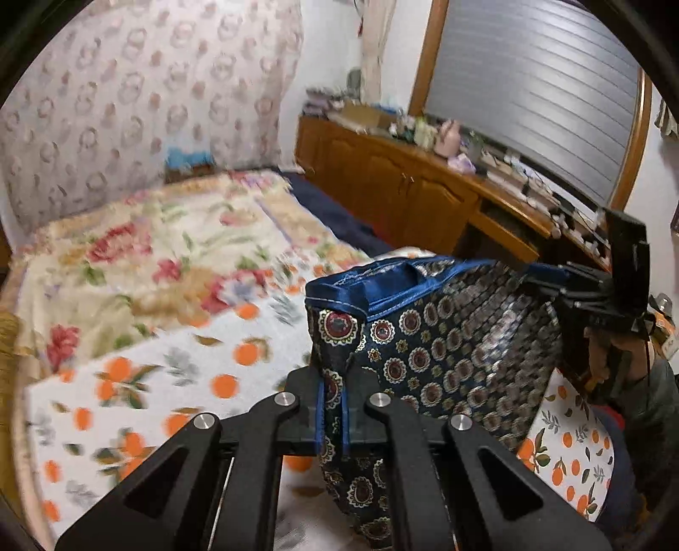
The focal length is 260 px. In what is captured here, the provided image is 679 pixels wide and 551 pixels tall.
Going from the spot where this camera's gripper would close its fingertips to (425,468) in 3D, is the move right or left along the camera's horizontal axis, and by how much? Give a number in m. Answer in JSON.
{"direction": "right", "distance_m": 0.023}

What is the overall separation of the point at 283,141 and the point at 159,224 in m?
1.37

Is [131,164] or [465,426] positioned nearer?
[465,426]

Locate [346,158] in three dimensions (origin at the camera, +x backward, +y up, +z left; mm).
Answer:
(-1505, 785, -79)

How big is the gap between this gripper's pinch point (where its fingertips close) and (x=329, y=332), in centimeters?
3.9

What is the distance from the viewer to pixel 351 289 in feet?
0.36

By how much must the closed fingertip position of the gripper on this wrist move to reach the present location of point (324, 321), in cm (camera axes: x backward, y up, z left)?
(3.4, 2.1, 0.3)

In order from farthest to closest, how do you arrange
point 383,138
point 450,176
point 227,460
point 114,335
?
point 383,138, point 450,176, point 114,335, point 227,460

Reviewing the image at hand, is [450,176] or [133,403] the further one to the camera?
[450,176]

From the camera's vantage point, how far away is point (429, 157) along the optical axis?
46.51 inches

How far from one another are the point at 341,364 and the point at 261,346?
0.413ft

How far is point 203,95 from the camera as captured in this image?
1.17m

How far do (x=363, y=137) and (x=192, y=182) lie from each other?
3.163 feet

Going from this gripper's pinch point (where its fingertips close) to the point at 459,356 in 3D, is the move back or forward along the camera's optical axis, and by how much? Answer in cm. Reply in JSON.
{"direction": "forward", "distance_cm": 2.1}

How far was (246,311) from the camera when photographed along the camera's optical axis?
0.22 meters

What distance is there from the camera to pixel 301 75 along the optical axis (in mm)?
1444

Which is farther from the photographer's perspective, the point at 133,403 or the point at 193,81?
the point at 193,81

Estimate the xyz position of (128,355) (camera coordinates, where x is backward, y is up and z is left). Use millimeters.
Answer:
(-162, -59, 169)

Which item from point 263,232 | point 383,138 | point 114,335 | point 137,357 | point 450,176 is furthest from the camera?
point 383,138

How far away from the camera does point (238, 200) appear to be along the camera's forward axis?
0.91 metres

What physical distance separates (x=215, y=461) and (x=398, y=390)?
101 millimetres

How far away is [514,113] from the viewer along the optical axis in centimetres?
95.4

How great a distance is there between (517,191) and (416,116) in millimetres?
833

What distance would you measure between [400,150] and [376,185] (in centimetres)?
26.7

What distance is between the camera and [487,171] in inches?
46.94

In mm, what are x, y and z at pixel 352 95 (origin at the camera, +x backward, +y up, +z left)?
(-1499, 1339, -138)

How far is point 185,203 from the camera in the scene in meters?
0.84
